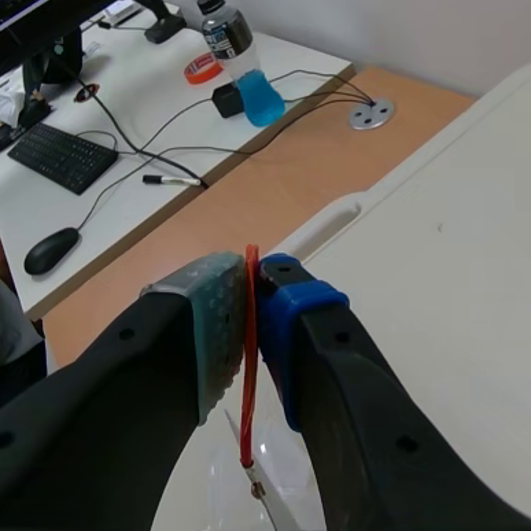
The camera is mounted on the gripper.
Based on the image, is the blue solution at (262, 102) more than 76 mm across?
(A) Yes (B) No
(B) No
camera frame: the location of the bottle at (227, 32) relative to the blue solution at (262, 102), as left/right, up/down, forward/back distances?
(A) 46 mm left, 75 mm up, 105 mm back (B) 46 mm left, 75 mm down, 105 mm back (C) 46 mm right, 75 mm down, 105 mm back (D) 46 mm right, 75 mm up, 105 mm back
(A) 46 mm left, 75 mm up, 105 mm back
